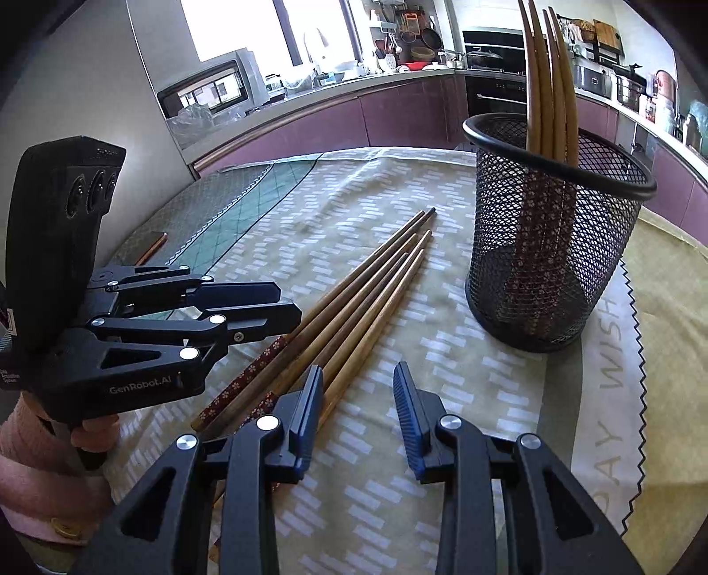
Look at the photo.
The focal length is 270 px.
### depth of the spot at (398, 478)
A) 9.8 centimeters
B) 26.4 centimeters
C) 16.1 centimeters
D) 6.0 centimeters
A) 9.8 centimeters

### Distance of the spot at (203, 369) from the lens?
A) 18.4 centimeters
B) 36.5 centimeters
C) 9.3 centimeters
C) 9.3 centimeters

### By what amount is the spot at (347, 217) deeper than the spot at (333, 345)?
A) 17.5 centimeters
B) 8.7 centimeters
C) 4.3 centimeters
B) 8.7 centimeters

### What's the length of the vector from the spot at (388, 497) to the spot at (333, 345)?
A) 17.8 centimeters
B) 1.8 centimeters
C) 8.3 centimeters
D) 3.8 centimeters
C) 8.3 centimeters

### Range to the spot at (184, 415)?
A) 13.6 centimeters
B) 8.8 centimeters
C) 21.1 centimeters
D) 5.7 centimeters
A) 13.6 centimeters

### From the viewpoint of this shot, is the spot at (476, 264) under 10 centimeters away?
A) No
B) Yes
A) No

